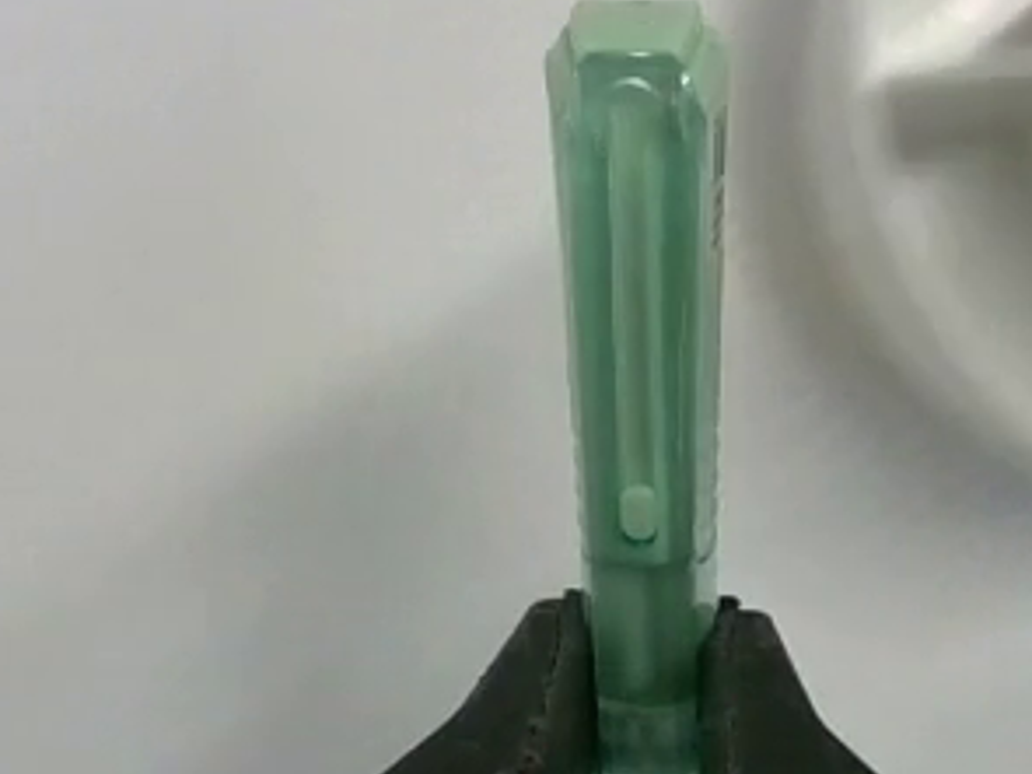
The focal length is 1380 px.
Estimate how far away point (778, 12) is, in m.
0.275
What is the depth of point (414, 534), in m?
0.281
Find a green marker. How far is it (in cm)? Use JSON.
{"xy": [634, 68], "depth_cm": 11.2}
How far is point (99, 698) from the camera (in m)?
0.280
